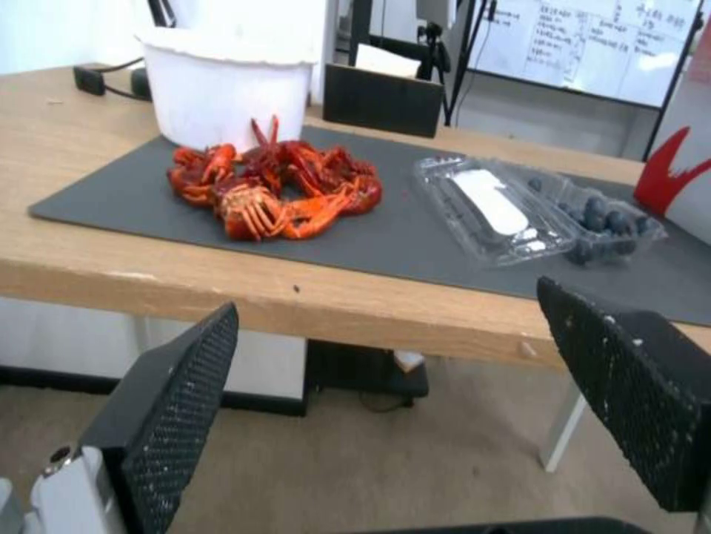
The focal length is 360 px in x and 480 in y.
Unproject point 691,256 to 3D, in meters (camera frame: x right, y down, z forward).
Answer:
(0.397, -0.013, 0.422)

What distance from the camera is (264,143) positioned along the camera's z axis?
431 millimetres

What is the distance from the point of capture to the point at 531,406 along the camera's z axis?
137.0 centimetres

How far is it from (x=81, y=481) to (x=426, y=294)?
23.4 centimetres

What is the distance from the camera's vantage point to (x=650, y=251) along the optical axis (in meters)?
0.41

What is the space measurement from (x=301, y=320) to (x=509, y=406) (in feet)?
4.32

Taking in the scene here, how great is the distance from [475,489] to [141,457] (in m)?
1.18

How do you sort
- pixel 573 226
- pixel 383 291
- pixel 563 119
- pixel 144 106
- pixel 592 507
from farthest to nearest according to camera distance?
pixel 563 119 > pixel 592 507 > pixel 144 106 > pixel 573 226 > pixel 383 291

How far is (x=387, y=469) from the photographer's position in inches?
42.85

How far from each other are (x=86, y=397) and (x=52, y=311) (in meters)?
0.23

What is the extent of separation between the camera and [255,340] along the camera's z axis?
1.07m

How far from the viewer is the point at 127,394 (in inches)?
3.09

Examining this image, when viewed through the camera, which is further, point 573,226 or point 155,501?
point 573,226

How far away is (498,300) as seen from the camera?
0.923 ft

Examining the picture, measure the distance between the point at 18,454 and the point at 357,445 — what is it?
94.6cm

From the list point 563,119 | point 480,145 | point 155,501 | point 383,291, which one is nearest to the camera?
point 155,501

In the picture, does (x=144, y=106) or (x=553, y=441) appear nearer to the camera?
(x=144, y=106)

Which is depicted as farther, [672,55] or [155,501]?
[672,55]

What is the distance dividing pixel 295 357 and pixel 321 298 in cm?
88.4

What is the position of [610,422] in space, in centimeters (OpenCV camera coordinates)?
(6.2, 2.7, 8.6)

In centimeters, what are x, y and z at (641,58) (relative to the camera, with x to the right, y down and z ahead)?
(202.7, -112.4, 252.5)

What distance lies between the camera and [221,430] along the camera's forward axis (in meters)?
1.10

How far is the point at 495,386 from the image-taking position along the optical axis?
142.5 cm
